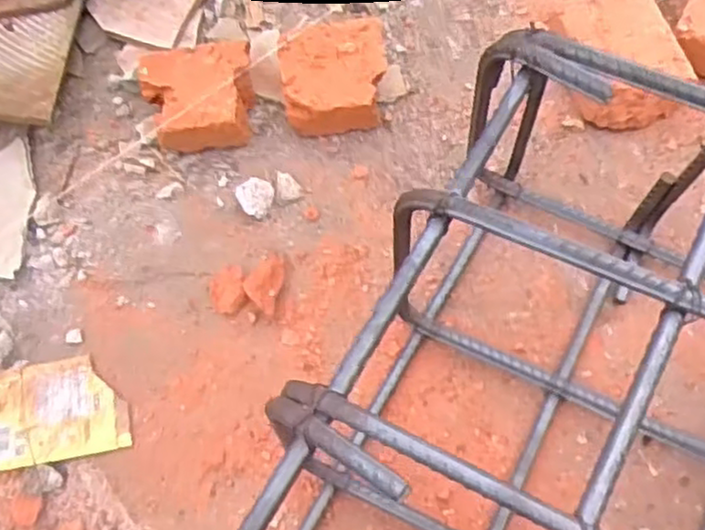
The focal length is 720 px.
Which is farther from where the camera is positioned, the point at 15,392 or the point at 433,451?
the point at 15,392

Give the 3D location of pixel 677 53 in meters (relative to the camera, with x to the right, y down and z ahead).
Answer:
(0.252, -0.164, 0.560)

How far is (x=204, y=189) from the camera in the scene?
573mm

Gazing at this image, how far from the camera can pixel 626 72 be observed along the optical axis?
0.368 m

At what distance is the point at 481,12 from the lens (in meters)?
0.635

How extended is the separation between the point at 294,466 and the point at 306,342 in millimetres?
223

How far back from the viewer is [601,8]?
579mm

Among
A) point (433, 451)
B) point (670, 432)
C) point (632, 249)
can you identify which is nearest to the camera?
point (433, 451)

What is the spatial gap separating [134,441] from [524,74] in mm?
352

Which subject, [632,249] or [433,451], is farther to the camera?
[632,249]

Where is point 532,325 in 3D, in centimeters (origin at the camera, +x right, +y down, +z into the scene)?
(13.2, 4.4, 52.6)

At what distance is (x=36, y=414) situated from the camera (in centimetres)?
50.7

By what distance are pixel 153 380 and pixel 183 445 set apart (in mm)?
52

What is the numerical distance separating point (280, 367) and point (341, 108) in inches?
7.98

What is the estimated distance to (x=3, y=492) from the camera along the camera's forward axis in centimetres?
48.9

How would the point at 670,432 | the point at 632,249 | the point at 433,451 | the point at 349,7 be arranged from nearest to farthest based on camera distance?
1. the point at 433,451
2. the point at 670,432
3. the point at 632,249
4. the point at 349,7

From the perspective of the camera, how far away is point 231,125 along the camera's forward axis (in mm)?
550

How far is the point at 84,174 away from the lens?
0.581 m

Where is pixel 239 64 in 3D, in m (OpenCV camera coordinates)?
(-0.089, -0.158, 0.569)

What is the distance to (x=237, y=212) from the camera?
1.868ft

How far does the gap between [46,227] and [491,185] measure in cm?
34.4

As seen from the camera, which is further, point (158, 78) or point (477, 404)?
point (158, 78)
